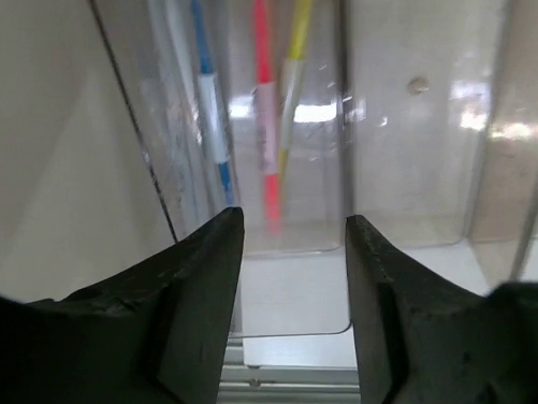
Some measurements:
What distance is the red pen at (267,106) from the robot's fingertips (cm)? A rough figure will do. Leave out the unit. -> 8
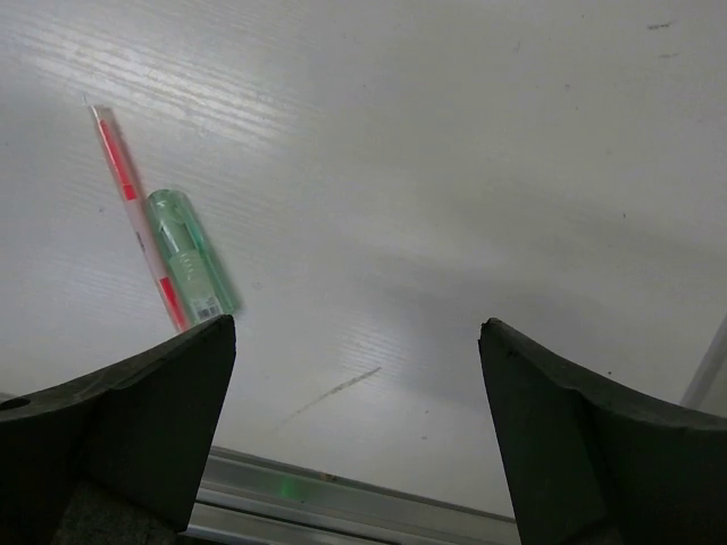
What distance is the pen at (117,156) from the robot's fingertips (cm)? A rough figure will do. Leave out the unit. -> 19
